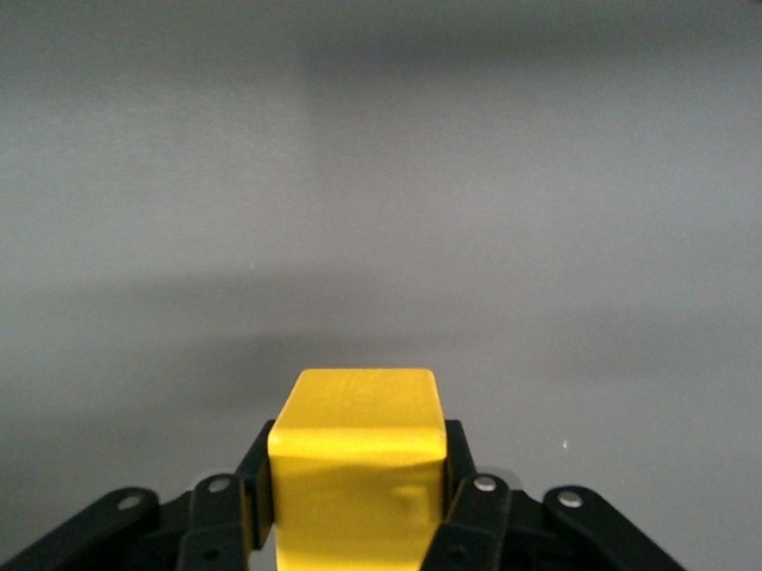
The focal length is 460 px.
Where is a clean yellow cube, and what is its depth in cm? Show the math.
Location: (357, 452)
Opposite edges: (270, 469), (445, 469)
Size in pixels = 445 - 270 = 175 px
Real size: about 4.9 cm
Depth = focal length * real size / size in pixels = 460 * 4.9 / 175 = 12.9 cm
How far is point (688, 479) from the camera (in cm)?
42.2
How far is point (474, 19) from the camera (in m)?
0.33
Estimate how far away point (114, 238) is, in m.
0.36
